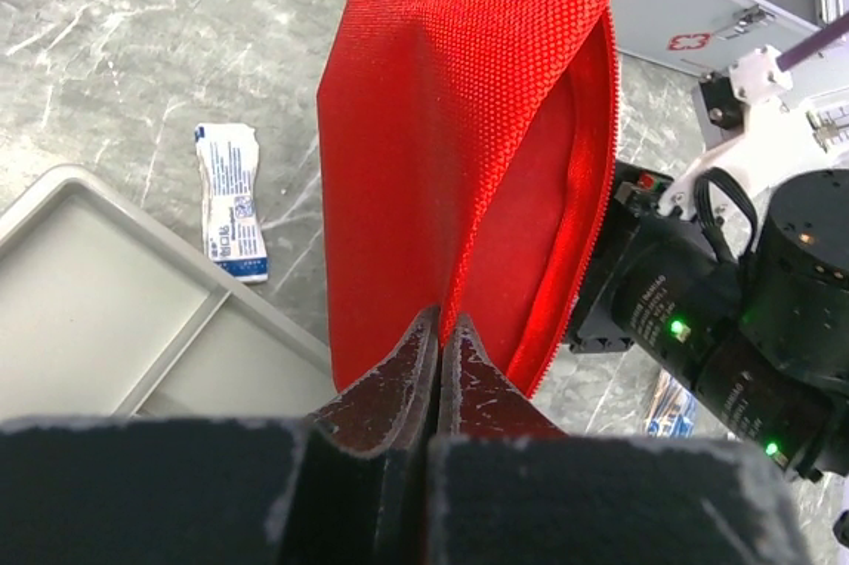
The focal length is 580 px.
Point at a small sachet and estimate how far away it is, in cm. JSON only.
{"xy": [232, 200], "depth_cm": 30.1}
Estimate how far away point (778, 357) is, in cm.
20.2
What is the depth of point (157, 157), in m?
0.290
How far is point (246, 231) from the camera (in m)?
0.302
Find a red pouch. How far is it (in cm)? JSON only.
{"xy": [459, 119], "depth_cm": 13.0}
